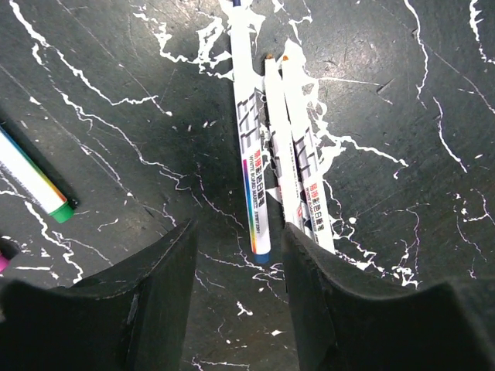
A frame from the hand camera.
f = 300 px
[request] What lateral correction lines the TCP up with the green cap?
A: 8.6 cm to the right
B: 8.6 cm to the left
[reply] B
[request] In this picture, how far from the camera is the green cap?
A: 29.7 cm
B: 14.8 cm
C: 7.4 cm
[reply] B
